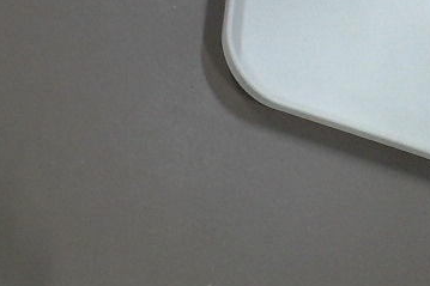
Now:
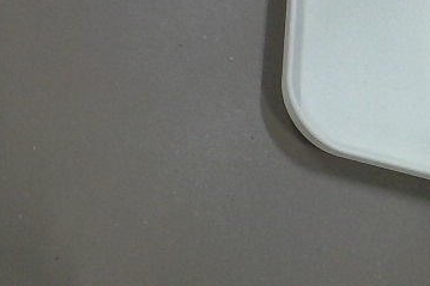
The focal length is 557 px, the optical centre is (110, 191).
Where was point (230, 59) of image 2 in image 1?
[173, 8]
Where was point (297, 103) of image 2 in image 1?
[236, 55]
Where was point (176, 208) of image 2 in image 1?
[112, 149]
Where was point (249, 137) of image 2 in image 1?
[188, 85]
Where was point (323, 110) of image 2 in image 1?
[262, 64]
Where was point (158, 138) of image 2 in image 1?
[98, 80]
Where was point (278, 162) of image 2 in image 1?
[215, 111]
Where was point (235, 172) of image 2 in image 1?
[172, 118]
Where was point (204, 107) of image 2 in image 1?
[145, 53]
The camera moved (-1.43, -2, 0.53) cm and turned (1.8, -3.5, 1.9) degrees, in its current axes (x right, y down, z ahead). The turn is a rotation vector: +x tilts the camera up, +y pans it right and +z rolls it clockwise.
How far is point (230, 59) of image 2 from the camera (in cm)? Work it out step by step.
Match in image 1: (173, 8)
Lens distortion: small
With the camera's turn undone = (173, 8) rotated by (-1.8, 3.5, -1.9) degrees = (201, 23)
Parallax in y = 23 − 59 = -36 px
Pixels from centre = 23 − 191 = -168 px
Depth = (focal length × move down − pixels from centre × move ahead) ÷ parallax = (557 × (-2) − (-168) × 0.53) ÷ (-36) = (-1114 − (-89.04)) ÷ (-36) = -1024.96 ÷ (-36) = 28.5 cm
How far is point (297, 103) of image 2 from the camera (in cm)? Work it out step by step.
Match in image 1: (236, 55)
Lens distortion: small
With the camera's turn undone = (236, 55) rotated by (-1.8, 3.5, -1.9) degrees = (267, 67)
Parallax in y = 67 − 103 = -36 px
Pixels from centre = 67 − 191 = -124 px
Depth = (focal length × move down − pixels from centre × move ahead) ÷ parallax = (557 × (-2) − (-124) × 0.53) ÷ (-36) = (-1114 − (-65.72)) ÷ (-36) = -1048.28 ÷ (-36) = 29.1 cm
